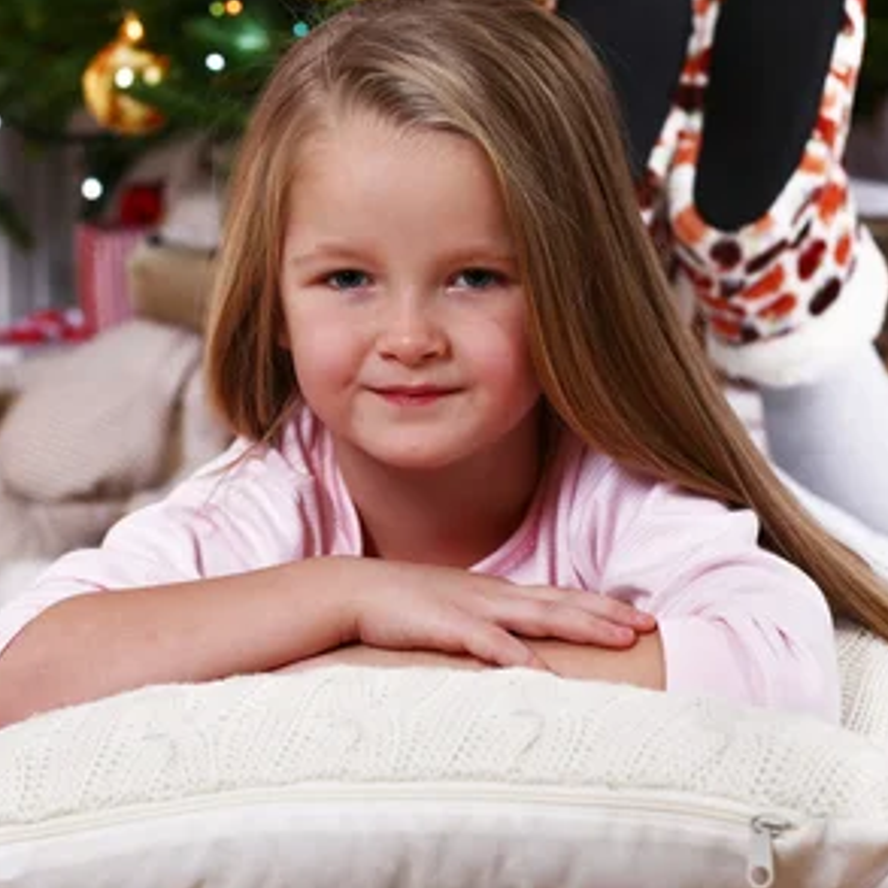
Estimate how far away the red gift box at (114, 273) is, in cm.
248.2
